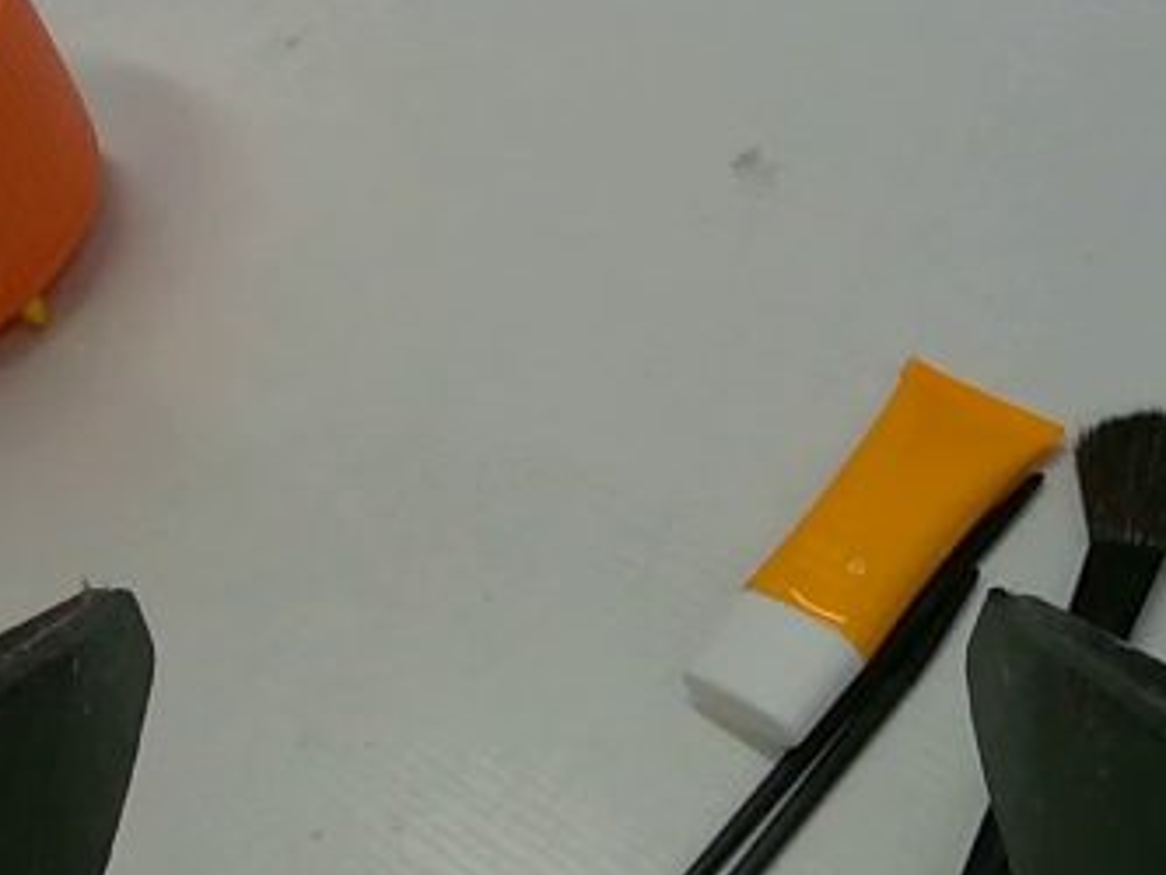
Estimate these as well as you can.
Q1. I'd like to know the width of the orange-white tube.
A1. approximately 3.2 centimeters

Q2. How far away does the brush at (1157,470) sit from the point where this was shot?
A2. approximately 34.0 centimeters

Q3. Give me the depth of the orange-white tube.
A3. approximately 35.6 centimeters

